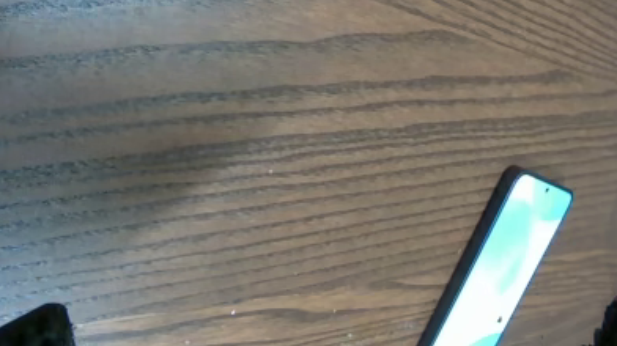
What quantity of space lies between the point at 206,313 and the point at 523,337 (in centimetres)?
27.2

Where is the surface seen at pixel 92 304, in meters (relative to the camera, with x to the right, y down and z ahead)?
(-0.067, 0.041, 0.163)

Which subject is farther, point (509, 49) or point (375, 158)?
point (509, 49)

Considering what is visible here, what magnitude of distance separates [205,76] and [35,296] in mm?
81

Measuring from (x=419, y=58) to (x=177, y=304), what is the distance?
129mm

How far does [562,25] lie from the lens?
247 millimetres

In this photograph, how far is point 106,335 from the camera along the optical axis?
170 millimetres

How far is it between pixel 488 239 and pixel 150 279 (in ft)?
0.586

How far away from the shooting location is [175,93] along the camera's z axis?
0.493 feet

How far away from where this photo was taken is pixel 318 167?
193mm

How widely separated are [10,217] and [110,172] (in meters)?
0.028

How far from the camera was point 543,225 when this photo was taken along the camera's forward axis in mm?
299

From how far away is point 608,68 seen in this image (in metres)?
0.288

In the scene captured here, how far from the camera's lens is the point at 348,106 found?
18.9 cm

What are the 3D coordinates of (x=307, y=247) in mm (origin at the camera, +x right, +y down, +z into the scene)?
(0, 30, 207)

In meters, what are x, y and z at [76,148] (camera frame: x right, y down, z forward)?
(-0.063, -0.007, 0.141)

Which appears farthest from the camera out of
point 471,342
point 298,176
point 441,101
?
point 471,342

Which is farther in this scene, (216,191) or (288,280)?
(288,280)

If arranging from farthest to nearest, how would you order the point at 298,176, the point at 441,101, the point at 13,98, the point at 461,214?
1. the point at 461,214
2. the point at 441,101
3. the point at 298,176
4. the point at 13,98

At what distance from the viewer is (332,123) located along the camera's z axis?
0.188 m

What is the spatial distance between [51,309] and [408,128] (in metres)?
0.154

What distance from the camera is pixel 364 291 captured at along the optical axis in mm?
240

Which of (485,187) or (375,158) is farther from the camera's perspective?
(485,187)
